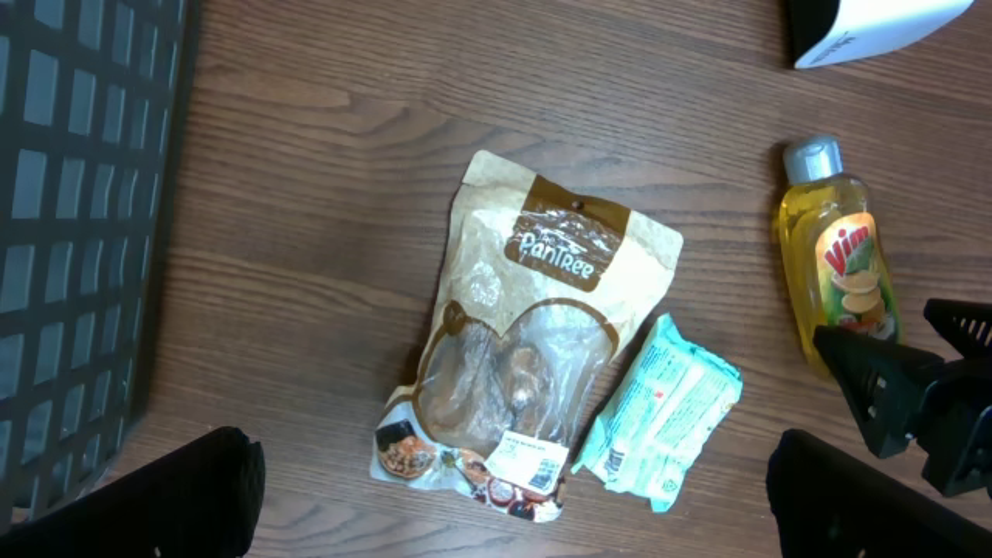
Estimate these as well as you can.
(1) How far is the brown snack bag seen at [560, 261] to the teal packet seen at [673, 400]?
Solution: Roughly 121 mm in a straight line.
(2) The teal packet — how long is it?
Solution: I'd put the teal packet at 116 mm.
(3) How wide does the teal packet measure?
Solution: It measures about 70 mm.
